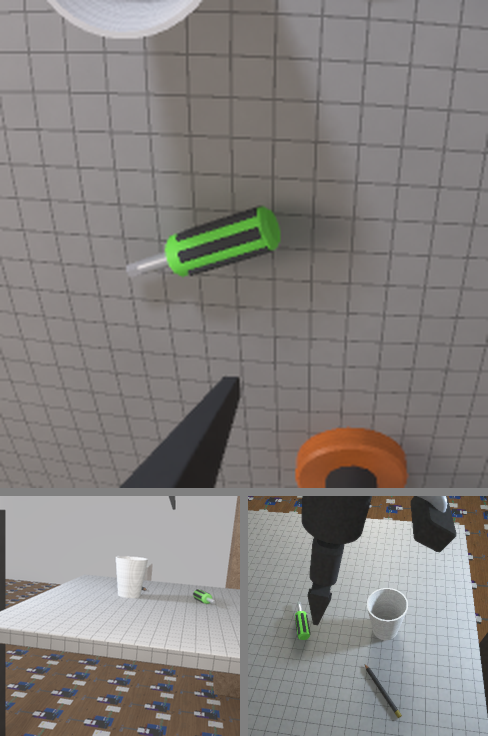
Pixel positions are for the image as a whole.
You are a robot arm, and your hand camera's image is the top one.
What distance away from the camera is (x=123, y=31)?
25.9cm

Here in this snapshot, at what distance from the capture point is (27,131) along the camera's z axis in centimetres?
40.4

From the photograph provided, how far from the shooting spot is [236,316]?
45.7 cm

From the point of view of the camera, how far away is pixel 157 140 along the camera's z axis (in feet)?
1.29

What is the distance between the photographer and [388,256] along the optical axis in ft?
1.35
